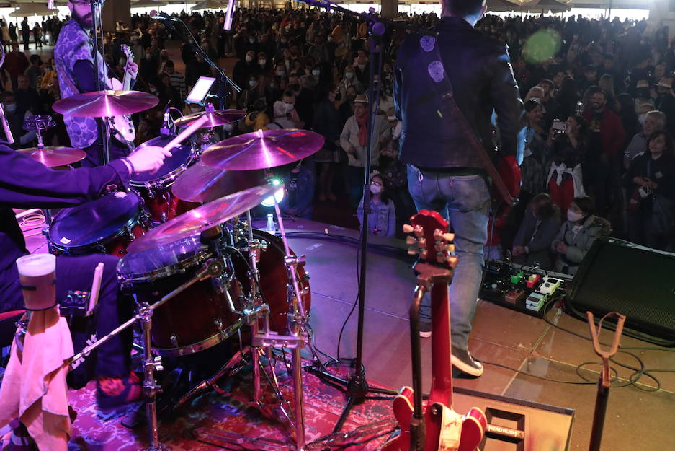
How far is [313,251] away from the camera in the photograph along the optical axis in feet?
17.5

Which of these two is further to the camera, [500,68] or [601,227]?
[601,227]

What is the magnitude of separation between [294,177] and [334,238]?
1313 millimetres

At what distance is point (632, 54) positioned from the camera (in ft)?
48.4

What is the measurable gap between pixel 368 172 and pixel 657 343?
7.39 feet

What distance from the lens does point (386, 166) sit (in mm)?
7020

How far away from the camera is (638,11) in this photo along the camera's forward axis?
38.0 metres

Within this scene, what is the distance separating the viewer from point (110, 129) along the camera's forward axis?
4991 mm

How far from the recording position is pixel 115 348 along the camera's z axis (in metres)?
2.88

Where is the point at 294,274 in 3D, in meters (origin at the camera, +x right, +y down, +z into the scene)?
(-0.19, 0.22, 2.86)

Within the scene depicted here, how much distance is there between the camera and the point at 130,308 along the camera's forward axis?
9.60 ft

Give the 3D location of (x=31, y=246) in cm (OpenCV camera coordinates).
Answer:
(-270, 18, 559)

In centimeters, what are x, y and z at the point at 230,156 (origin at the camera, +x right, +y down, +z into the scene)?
(-47, -31, 281)

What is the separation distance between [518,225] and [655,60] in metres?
9.34

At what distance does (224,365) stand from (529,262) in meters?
2.88

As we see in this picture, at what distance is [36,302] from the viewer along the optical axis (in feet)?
6.99

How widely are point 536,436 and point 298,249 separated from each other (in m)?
2.90

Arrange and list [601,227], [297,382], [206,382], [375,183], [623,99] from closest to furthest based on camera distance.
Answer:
[297,382], [206,382], [601,227], [375,183], [623,99]

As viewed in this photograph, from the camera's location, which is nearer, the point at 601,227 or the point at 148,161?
the point at 148,161

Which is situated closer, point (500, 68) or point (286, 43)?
point (500, 68)

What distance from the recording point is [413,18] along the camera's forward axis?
64.1 ft

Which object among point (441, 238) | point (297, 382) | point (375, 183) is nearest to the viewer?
point (441, 238)

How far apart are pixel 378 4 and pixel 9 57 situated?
59.6 ft
